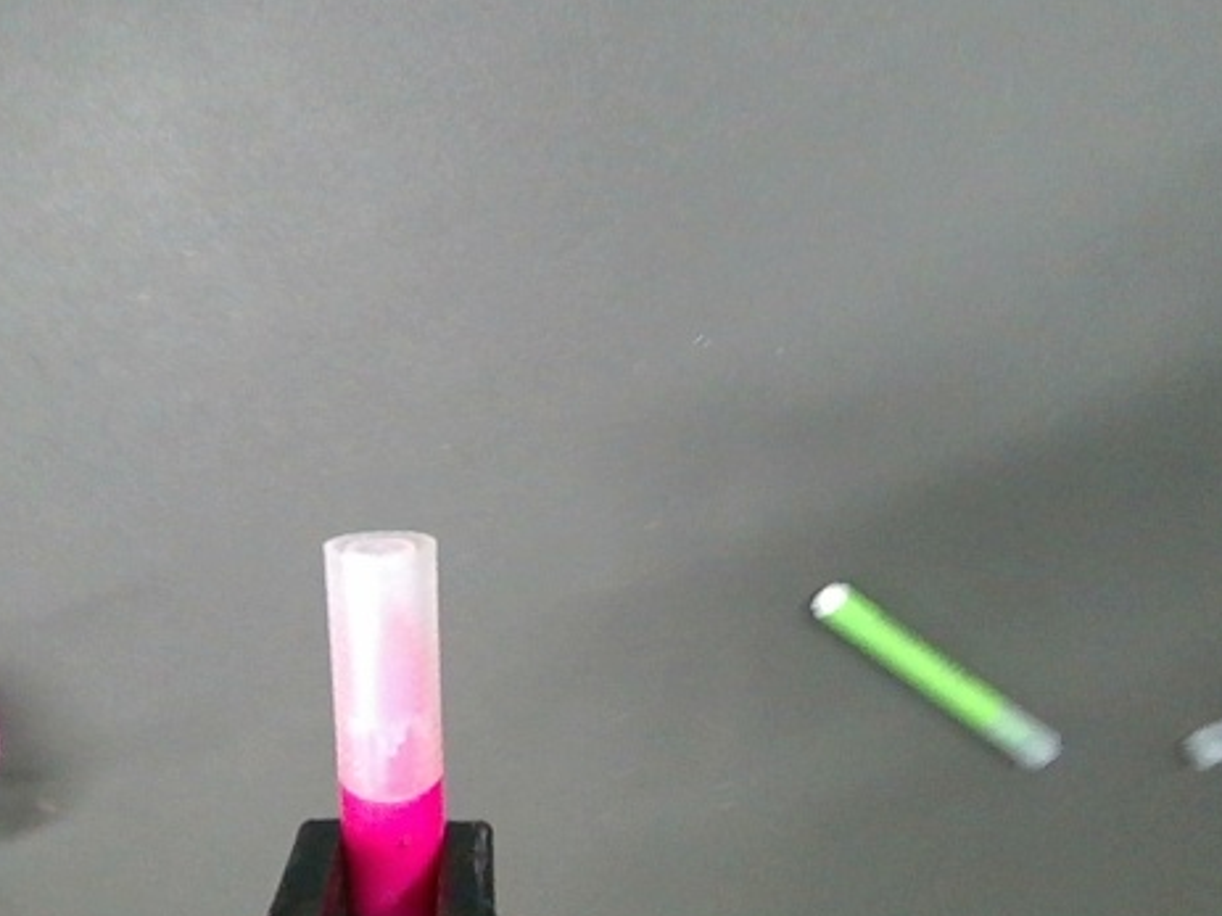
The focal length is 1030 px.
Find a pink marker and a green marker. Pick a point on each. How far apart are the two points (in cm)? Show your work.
Pink marker: pixel (381, 574), depth ~ 13.8 cm
Green marker: pixel (843, 608), depth ~ 44.4 cm
Offset across the image ~ 17.9 cm
Depth offset = 44.4 - 13.8 = 30.6 cm
Straight-line distance = sqrt(offset across the image**2 + depth offset**2) = sqrt(17.9**2 + 30.6**2) = 35.5 cm
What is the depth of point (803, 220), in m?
0.412
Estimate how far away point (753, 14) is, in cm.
39.3
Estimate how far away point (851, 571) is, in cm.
45.1
